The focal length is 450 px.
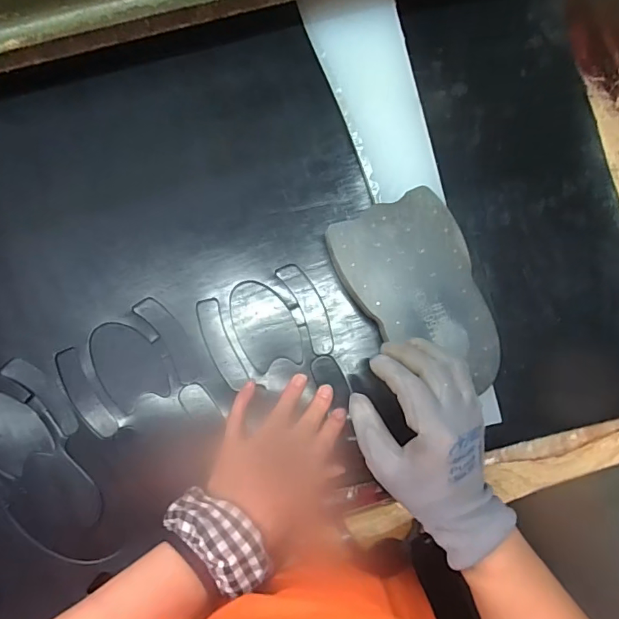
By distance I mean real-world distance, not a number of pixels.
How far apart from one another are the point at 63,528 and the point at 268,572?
7.28 inches

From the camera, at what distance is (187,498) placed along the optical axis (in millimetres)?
361

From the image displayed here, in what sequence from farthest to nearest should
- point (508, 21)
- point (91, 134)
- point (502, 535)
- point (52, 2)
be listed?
point (508, 21)
point (91, 134)
point (52, 2)
point (502, 535)

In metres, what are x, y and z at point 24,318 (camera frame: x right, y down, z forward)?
(-0.259, 0.009, 0.408)

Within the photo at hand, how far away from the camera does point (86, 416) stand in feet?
1.28

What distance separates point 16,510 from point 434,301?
0.41m

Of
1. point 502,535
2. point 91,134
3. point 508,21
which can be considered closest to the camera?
point 502,535

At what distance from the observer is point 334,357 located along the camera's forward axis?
0.41 m

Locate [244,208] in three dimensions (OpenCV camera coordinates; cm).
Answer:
(-6.2, -9.6, 42.8)

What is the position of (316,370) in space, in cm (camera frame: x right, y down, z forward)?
(0.7, 5.6, 41.4)

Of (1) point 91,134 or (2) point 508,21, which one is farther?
(2) point 508,21

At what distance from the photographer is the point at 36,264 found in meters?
0.41

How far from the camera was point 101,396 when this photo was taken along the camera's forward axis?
1.300 feet

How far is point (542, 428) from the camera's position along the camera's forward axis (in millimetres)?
450

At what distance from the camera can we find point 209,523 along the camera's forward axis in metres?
0.34

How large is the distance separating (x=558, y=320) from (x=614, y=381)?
0.277 feet

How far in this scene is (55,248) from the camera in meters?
0.42

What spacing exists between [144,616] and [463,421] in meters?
0.26

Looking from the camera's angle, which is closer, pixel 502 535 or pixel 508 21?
pixel 502 535

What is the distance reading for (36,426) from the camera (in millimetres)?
392

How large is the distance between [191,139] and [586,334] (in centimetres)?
44.2

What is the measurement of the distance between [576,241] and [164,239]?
16.26 inches

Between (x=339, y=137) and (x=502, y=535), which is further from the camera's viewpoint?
(x=339, y=137)
